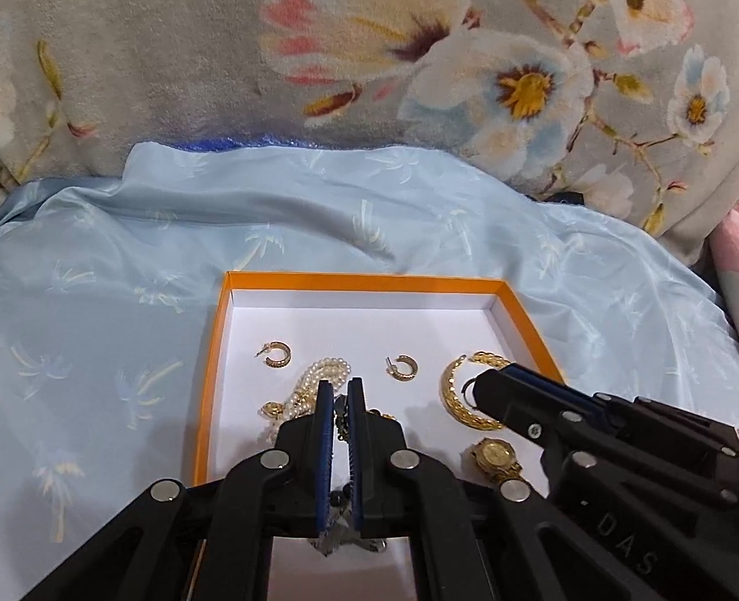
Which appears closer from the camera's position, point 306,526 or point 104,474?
point 306,526

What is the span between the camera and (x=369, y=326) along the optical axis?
0.245m

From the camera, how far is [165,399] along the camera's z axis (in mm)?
174

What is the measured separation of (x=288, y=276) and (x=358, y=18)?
22.5 cm

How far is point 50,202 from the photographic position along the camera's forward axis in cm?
25.7

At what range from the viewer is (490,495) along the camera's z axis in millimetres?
70

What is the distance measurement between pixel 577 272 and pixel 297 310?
0.891 ft

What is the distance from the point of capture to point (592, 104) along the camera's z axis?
308 mm

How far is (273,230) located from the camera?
0.274 meters

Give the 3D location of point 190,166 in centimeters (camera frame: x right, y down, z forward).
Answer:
(-15.3, -11.7, 26.6)

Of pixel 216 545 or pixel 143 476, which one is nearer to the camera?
pixel 216 545

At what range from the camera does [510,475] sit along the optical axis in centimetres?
16.9

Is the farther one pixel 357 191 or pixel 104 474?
pixel 357 191

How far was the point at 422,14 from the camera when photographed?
0.764 ft

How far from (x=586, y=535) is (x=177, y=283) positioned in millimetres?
274

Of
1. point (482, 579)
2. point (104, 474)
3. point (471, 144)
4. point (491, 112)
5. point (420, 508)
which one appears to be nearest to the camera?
point (482, 579)

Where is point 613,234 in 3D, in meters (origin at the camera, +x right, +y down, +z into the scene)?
(0.338, -0.089, 0.404)

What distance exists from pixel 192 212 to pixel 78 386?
0.543ft

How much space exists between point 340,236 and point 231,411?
0.157m

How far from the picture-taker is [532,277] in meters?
0.291

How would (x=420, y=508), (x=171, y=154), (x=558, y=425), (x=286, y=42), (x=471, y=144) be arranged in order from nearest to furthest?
(x=420, y=508)
(x=558, y=425)
(x=286, y=42)
(x=171, y=154)
(x=471, y=144)

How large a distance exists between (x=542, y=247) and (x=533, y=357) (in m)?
0.126

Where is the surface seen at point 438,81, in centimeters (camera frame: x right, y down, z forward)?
(6.9, -20.7, 29.0)
